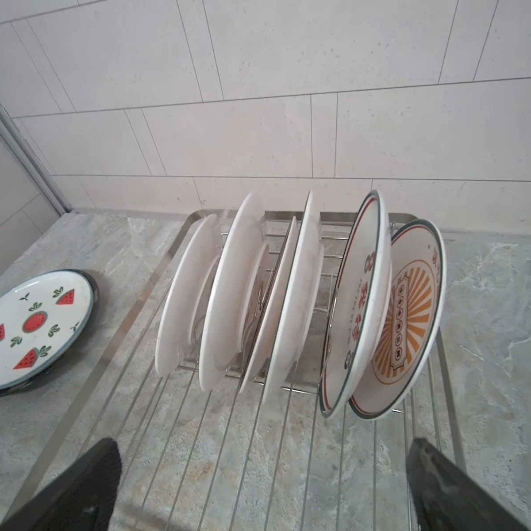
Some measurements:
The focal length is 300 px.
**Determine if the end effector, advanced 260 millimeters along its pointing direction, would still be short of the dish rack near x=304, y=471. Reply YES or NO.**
NO

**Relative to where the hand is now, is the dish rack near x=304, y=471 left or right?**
Right

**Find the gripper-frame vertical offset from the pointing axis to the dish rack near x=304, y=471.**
Down: 208 millimeters

